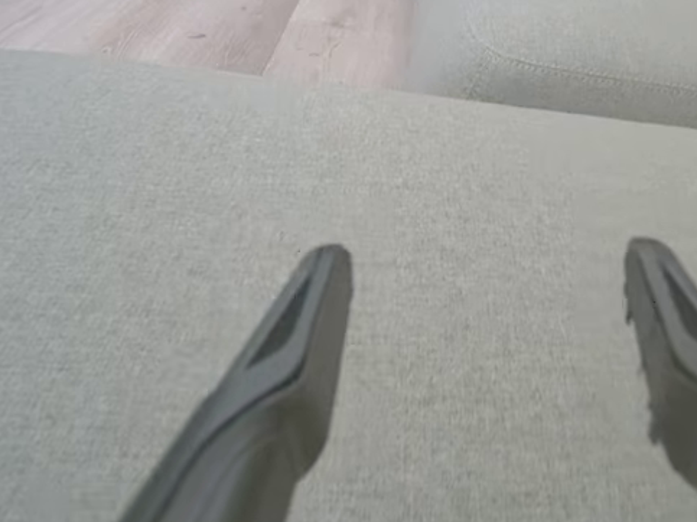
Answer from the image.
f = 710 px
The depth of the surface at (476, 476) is 8.7 in.
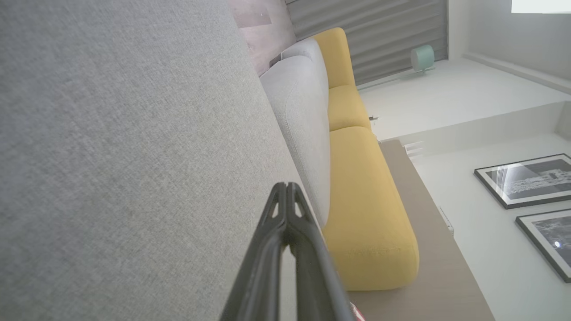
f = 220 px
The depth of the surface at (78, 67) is 4.5 in.
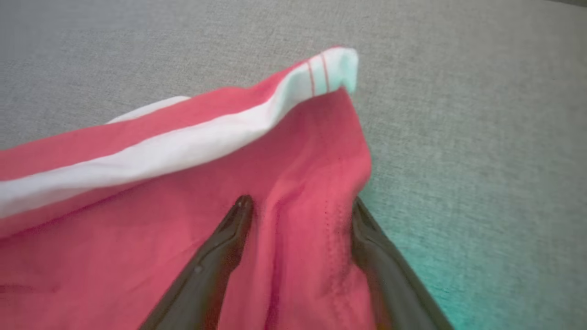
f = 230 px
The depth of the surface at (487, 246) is 3.3 in.
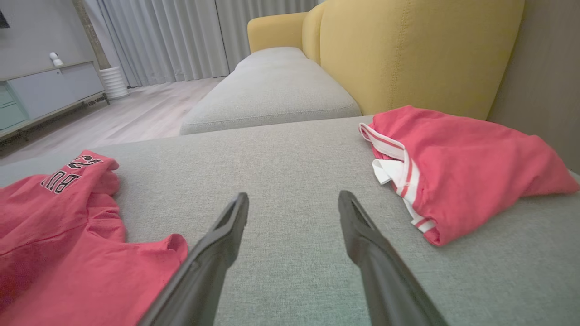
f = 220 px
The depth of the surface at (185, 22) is 121.1 in.
